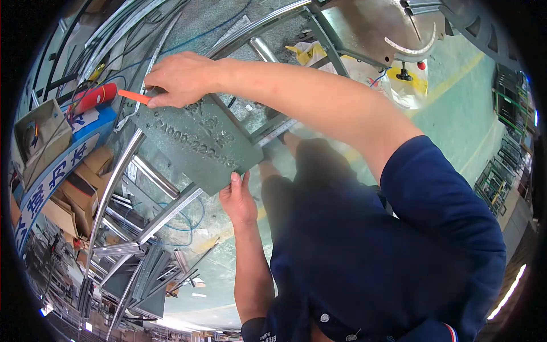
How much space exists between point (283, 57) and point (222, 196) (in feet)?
3.08

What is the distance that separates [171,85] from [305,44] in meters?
0.99

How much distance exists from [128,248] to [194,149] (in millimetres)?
694

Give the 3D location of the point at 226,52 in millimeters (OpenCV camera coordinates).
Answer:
(-108, -273, 294)

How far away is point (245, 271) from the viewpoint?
369 mm

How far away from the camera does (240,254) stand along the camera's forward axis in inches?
15.26

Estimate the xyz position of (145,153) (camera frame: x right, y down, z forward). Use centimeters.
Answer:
(-101.1, -19.4, 105.7)

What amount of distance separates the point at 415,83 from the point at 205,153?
0.99m

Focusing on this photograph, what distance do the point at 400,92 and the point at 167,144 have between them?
1023 millimetres

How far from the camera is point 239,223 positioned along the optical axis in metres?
0.39

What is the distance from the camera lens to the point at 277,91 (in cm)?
20.6

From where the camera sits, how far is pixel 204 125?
1.031 ft

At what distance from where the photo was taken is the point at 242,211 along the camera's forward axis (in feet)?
1.27

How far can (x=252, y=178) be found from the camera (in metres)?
1.38

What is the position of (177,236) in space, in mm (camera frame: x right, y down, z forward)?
(-1038, 604, 1553)

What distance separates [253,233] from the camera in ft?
1.31

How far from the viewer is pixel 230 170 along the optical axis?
0.38 m
